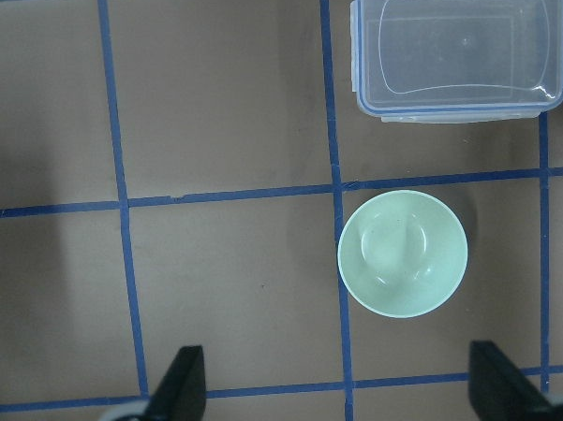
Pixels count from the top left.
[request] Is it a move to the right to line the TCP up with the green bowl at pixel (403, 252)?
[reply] Yes
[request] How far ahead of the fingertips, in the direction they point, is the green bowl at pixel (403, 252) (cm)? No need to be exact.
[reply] 33 cm ahead.
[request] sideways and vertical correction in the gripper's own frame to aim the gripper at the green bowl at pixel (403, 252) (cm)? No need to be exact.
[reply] Move 10 cm right and 4 cm down.
